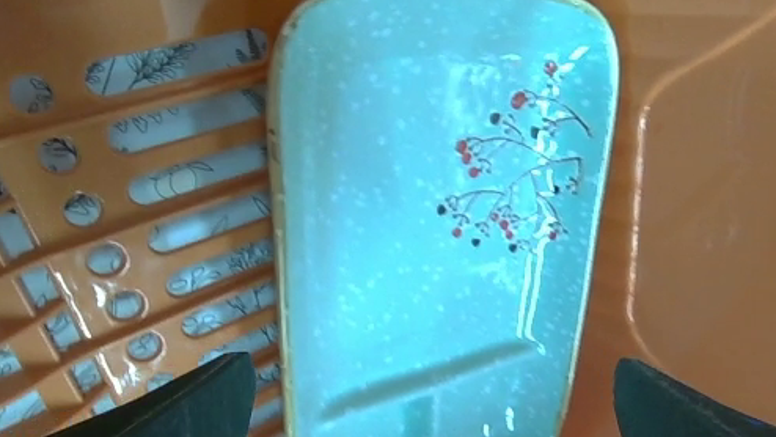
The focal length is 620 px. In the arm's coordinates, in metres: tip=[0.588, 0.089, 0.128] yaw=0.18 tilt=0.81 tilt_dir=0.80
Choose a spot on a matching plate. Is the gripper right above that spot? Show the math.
Matching plate: pixel (440, 107)
Spot straight below the gripper: (294, 283)
Error right in the image ≈ 0.057 m
Error up in the image ≈ 0.050 m
Image right, in the arm's axes = (cos(yaw), sin(yaw)) = (cos(0.18), sin(0.18)) = (0.984, 0.179)
Image up, in the arm's axes = (-sin(yaw), cos(yaw)) = (-0.179, 0.984)
Move = error right × image right + error up × image up = 0.057 × (0.984, 0.179) + 0.050 × (-0.179, 0.984) = (0.047, 0.059) m
Goal = tip + move = (0.588, 0.089) + (0.047, 0.059) = (0.635, 0.148) m
Length of the move = √(0.047² + 0.059²) = 0.075 m
Lined up (within 0.02 m)? 0.075 ≥ 0.02, so no
